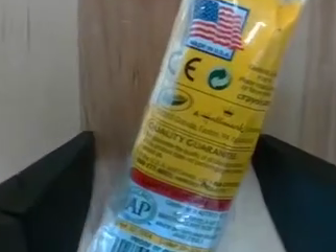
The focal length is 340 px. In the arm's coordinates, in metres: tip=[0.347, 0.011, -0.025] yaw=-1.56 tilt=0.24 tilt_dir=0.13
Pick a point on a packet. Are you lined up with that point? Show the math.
Packet: at (211, 104)
Going straight down, the gripper lands at: (176, 154)
Offset right in the image ≈ 0.008 m
Offset up in the image ≈ 0.019 m
Image right, in the arm's axes = (cos(yaw), sin(yaw)) = (cos(-1.56), sin(-1.56)) = (0.011, -1.000)
Image up, in the arm's axes = (-sin(yaw), cos(yaw)) = (1.000, 0.011)
Move = offset right × image right + offset up × image up = 0.008 × (0.011, -1.000) + 0.019 × (1.000, 0.011) = (0.019, -0.008) m
Target = tip + move = (0.347, 0.011) + (0.019, -0.008) = (0.366, 0.003) m
Distance to move = √(0.019² + (-0.008)²) = 0.021 m
Lined up (within 0.02 m)? 0.021 ≥ 0.02, so no
